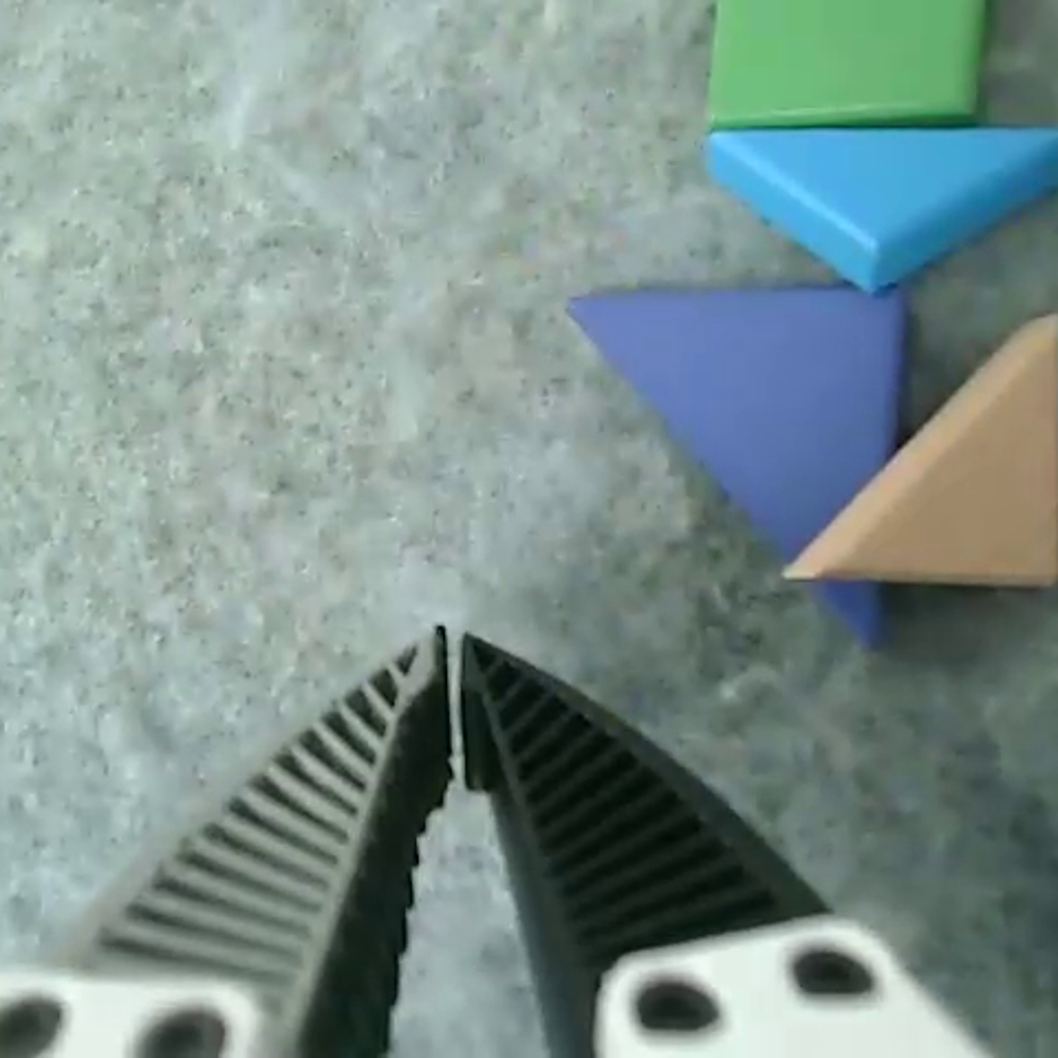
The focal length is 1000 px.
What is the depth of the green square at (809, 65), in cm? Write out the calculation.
Physical span ≈ 3.2 cm
Edge pixels: (710, 65), (981, 65)
Apparent span = 981 - 710 = 271 px
Distance = focal length · physical span / apparent span = 1000 · 3.2 / 271 = 11.8 cm
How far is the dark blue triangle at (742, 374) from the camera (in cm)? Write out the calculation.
Physical span ≈ 2.7 cm
Edge pixels: (674, 437), (840, 287)
Apparent span = √((840 - 674)² + (437 - 287)²) = 224 px
Distance = focal length · physical span / apparent span = 1000 · 2.7 / 224 = 12.1 cm
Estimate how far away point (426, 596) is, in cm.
14.2
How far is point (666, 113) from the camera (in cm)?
13.8
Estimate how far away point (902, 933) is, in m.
0.12
